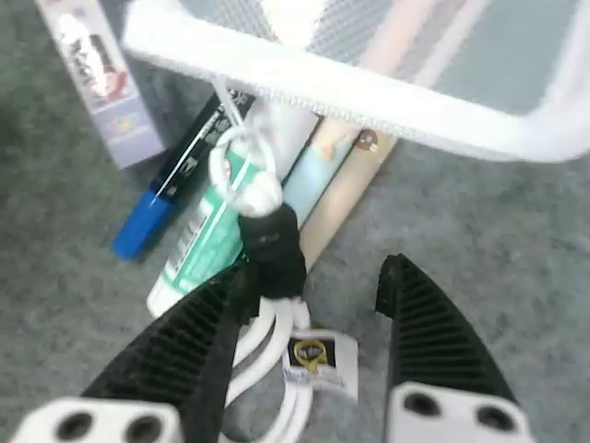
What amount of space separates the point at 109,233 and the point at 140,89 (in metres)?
0.052

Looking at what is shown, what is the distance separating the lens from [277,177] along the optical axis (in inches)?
5.00

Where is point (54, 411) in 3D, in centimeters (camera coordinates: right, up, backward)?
(-4.1, -3.4, -7.3)

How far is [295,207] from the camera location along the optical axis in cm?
13.3

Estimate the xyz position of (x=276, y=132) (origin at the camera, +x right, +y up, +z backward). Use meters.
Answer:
(-0.004, 0.024, -0.123)

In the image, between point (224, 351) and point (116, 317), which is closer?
point (224, 351)

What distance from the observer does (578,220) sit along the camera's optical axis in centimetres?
14.2

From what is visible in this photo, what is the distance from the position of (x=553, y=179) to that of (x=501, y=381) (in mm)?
85

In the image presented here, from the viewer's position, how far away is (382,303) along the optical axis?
126 mm

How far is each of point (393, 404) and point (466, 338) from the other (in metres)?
0.029

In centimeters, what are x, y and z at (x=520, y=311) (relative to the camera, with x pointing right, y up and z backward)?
(8.4, -3.5, -15.3)

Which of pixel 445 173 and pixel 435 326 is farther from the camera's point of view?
pixel 445 173

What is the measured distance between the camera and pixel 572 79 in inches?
5.02

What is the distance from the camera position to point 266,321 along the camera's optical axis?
14.4 centimetres

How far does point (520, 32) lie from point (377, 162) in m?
0.057

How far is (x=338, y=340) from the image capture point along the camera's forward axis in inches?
5.47

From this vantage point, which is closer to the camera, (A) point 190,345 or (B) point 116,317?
(A) point 190,345

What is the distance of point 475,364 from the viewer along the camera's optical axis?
0.087 metres

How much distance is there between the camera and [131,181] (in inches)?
5.46

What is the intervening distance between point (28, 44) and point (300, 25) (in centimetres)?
8.2

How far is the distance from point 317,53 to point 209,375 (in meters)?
0.094
